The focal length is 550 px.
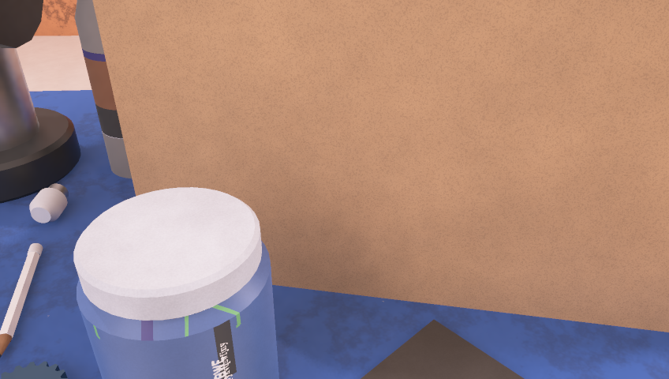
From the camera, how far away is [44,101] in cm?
64.9

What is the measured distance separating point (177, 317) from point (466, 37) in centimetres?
18.5

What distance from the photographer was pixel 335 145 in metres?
0.313

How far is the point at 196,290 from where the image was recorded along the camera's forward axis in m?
0.197

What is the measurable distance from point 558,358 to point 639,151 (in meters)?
0.128

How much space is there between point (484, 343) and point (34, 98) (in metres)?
0.590

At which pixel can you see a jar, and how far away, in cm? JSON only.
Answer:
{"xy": [177, 288], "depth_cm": 19.5}

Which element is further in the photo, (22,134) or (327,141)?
(22,134)

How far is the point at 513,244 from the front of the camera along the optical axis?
0.327 m

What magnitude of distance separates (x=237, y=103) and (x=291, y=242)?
3.86 inches

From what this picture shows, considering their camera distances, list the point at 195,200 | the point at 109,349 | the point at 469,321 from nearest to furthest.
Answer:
the point at 109,349 → the point at 195,200 → the point at 469,321

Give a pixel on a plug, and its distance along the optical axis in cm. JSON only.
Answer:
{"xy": [49, 204], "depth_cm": 42.8}

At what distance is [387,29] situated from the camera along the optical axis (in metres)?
0.274

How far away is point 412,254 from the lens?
0.344m

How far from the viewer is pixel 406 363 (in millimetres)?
316

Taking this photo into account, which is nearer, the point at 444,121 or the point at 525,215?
the point at 444,121

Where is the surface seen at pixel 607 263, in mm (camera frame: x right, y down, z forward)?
(160, 43, 323)

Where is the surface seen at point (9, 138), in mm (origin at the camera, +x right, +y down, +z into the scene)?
(-277, -43, 468)

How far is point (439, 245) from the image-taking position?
337 mm
